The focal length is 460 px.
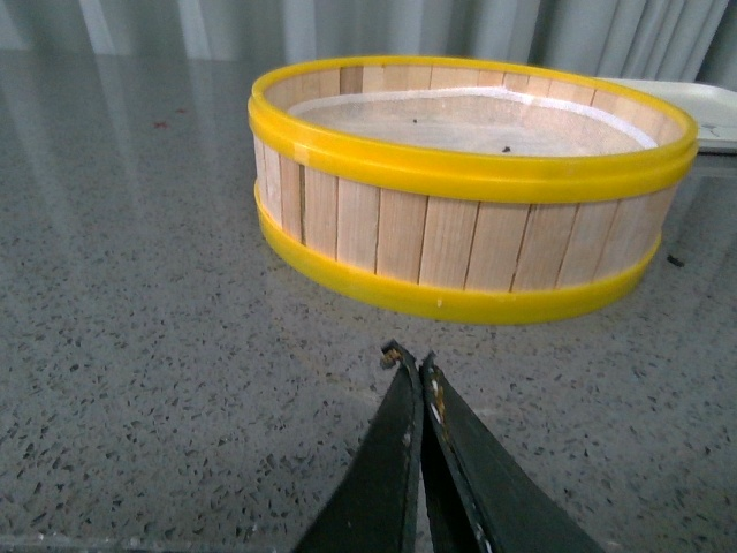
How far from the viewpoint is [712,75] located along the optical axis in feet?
2.262

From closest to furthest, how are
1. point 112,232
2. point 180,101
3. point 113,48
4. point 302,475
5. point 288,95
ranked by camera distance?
point 302,475
point 112,232
point 288,95
point 180,101
point 113,48

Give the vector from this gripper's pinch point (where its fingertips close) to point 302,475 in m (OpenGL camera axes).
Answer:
(-0.027, -0.031, -0.024)

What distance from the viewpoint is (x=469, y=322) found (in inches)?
7.15

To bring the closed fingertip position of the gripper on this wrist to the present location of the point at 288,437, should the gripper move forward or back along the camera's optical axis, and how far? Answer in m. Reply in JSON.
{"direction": "forward", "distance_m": 0.033}

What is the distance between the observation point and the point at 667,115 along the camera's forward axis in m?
0.231

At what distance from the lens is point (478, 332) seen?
179 mm

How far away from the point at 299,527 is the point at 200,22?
2.387ft

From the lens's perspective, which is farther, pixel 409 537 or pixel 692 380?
pixel 692 380

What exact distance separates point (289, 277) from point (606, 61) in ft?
2.230

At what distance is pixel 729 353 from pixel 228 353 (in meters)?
0.190

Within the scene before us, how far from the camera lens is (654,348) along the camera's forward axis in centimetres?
17.6

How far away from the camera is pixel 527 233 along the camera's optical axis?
0.161m

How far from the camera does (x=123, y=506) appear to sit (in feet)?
0.380

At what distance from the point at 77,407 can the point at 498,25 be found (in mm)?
708

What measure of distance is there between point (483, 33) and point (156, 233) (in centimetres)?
61.9

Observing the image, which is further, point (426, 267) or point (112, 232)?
point (112, 232)

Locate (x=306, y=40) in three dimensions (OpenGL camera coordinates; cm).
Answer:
(-9.0, 35.7, -67.2)

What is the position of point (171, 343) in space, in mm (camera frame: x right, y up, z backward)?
(-71, -22, -165)

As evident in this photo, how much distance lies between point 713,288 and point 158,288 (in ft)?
0.826

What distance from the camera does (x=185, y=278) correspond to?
200 mm

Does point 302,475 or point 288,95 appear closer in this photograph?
point 302,475

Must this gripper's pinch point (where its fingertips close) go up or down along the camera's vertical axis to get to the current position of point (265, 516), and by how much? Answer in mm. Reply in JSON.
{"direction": "down", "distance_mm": 38}

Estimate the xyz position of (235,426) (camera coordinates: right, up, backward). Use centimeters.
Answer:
(-4.0, -4.3, -13.7)

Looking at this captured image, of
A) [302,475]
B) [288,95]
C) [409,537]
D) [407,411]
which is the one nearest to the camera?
[409,537]

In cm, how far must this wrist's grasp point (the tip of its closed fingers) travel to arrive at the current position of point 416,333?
7.6

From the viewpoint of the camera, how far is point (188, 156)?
13.07 inches
